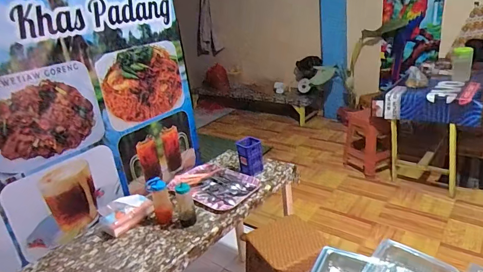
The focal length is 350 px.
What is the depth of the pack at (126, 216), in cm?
144.8
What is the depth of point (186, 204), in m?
1.367
